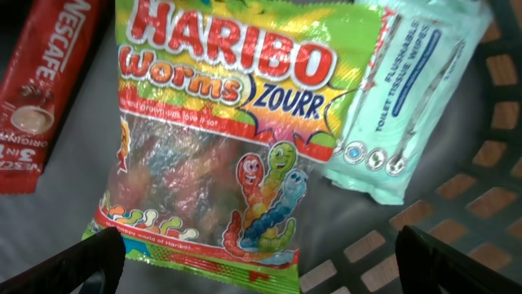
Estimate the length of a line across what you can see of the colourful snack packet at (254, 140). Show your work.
Real size ≈ 11.6 cm
Edge pixels: (121, 122), (332, 151)
Size in pixels = √((332 - 121)² + (151 - 122)²) = 213 px
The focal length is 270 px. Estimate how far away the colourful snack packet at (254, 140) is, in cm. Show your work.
Distance = focal length · real size / size in pixels = 270 · 11.6 / 213 = 14.7 cm
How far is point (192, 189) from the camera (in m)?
0.147
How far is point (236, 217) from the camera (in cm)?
14.9
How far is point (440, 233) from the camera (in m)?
0.150
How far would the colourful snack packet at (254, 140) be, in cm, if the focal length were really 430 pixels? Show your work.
Distance = focal length · real size / size in pixels = 430 · 11.6 / 213 = 23.4 cm
